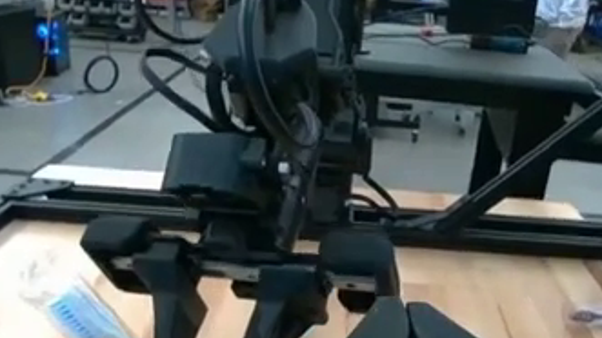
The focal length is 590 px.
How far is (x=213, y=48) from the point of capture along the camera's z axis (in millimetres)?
329

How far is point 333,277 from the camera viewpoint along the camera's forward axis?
12.68 inches

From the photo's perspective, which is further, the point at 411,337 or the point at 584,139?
the point at 584,139

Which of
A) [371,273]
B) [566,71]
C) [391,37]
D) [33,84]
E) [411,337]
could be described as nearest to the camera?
[411,337]

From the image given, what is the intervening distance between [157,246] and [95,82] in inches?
180.48

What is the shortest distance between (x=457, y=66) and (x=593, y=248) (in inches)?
18.31

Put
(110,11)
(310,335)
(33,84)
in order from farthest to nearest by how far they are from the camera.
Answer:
(110,11)
(33,84)
(310,335)

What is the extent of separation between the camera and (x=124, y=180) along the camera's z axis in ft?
2.664

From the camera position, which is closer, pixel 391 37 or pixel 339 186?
pixel 339 186

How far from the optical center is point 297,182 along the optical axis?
346mm

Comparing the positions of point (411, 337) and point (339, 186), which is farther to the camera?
point (339, 186)

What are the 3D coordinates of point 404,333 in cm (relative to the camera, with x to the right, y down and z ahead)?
(1.6, 2.5, 8.7)

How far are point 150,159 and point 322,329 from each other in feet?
9.535

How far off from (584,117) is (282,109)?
1.428ft

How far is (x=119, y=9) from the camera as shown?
17.110 ft

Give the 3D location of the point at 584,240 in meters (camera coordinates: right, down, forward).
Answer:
(0.343, 0.087, 0.681)

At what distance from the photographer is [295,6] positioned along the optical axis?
34.0cm

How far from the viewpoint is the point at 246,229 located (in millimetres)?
343

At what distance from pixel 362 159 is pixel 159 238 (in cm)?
34.2

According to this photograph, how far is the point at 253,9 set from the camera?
0.317 meters

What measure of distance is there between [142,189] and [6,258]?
19.0 centimetres

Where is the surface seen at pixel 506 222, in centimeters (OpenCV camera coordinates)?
(25.7, 6.7, 71.4)

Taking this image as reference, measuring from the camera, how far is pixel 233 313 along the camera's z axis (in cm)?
54.2
